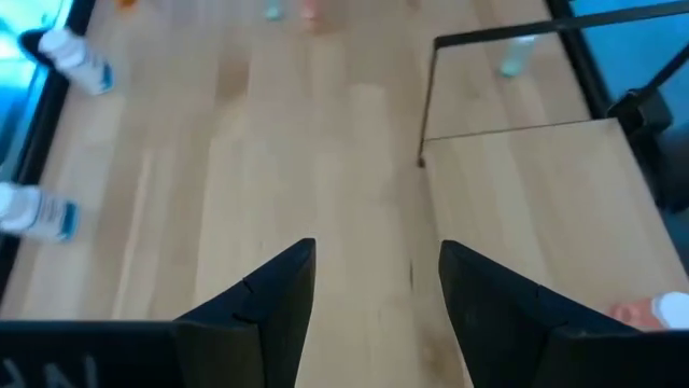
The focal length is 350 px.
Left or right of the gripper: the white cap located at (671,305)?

right

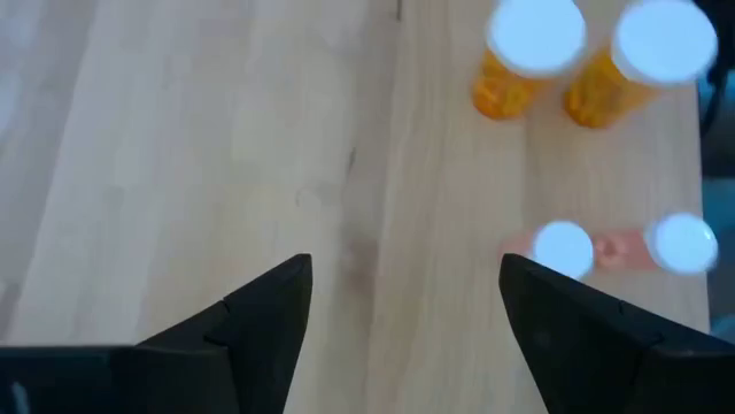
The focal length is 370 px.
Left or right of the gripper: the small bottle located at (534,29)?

right

